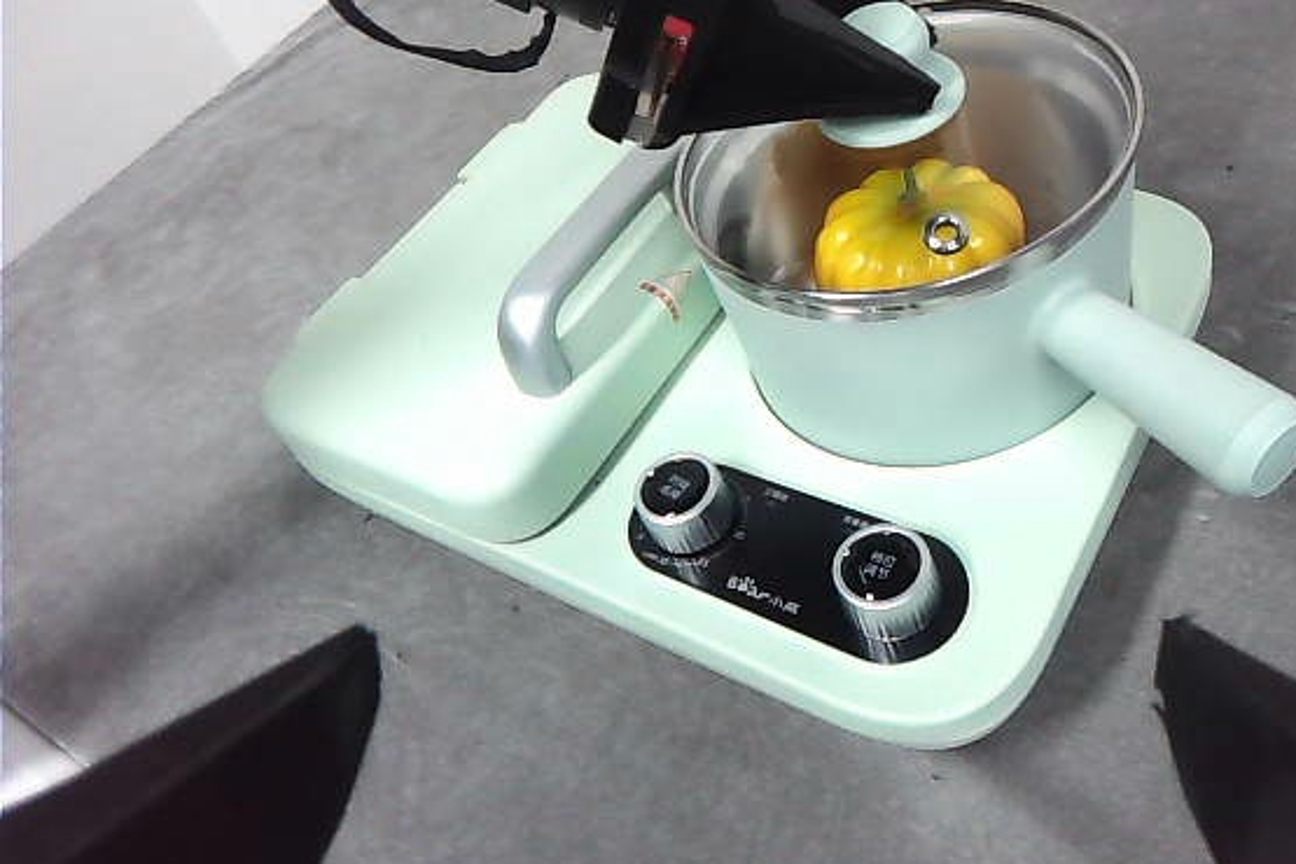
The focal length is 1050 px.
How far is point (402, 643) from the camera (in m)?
0.46
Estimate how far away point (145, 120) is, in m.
1.47
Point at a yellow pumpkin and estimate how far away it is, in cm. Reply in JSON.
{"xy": [921, 223], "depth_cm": 38.6}
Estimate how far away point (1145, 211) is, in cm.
43.9
